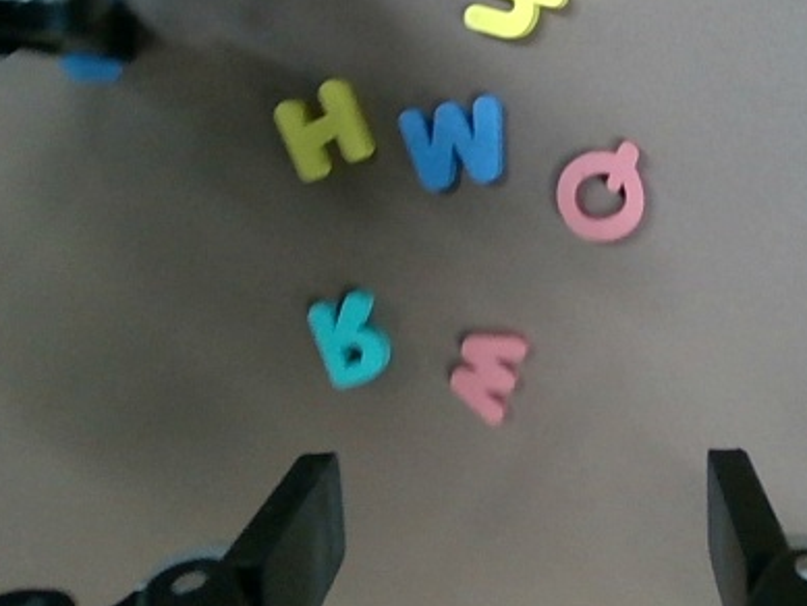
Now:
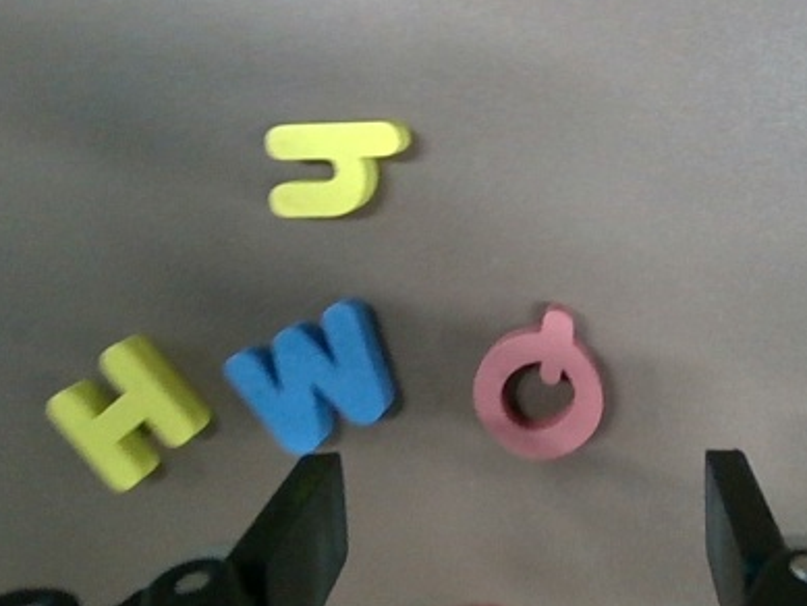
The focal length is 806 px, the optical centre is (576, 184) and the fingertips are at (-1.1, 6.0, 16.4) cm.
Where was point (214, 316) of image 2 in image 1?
[403, 82]
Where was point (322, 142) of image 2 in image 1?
out of view
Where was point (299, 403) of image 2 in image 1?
[441, 155]
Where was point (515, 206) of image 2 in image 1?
[624, 66]
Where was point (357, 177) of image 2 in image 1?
[527, 15]
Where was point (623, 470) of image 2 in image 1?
[641, 266]
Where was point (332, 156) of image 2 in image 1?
out of view
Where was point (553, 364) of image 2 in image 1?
[617, 178]
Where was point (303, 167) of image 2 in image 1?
out of view
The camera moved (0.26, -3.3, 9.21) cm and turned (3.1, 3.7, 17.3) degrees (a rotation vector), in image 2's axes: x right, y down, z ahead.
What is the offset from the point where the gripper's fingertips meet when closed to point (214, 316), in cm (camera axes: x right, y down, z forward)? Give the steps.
Same point in image 1: (403, 82)
Lens distortion: small
Corrected for the turn = (403, 82) rotated by (-3.1, -3.7, -17.3) degrees = (333, 189)
Shift in y = 189 − 316 = -127 px
Pixels from centre = 189 − 184 = 5 px
Depth = (focal length × move down − pixels from centre × move ahead) / shift = (806 × (-3.3) − 5 × 9.21) / (-127) = (-2659.8 − 46.05) / (-127) = -2705.85 / (-127) = 21.3 cm
Right of the camera = (x − centre x) × depth / focal length = (214 − 576) × 21.3 / 806 = -9.6 cm
Down from the camera = (y − centre y) × depth / focal length = (316 − 184) × 21.3 / 806 = 3.5 cm
From the fingertips = (right, down, depth) − fingertips = (-9.6, 3.5, 21.3) − (-1.1, 6.0, 16.4) = (-8.5, -2.5, 4.9) cm
Is that point where the fingertips would close? no
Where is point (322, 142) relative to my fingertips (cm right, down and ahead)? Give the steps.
Same point in image 1: out of view, so can't triangulate
Depth ≈ 19.6 cm
Right of the camera = (x − centre x) × depth / focal length = (322 − 576) × 19.6 / 806 = -6.2 cm
Down from the camera = (y − centre y) × depth / focal length = (142 − 184) × 19.6 / 806 = -1.0 cm
From the fingertips = (right, down, depth) − fingertips = (-6.2, -1.0, 19.6) − (-1.1, 6.0, 16.4) = (-5.1, -7.0, 3.2) cm
Is that point where the fingertips would close? no
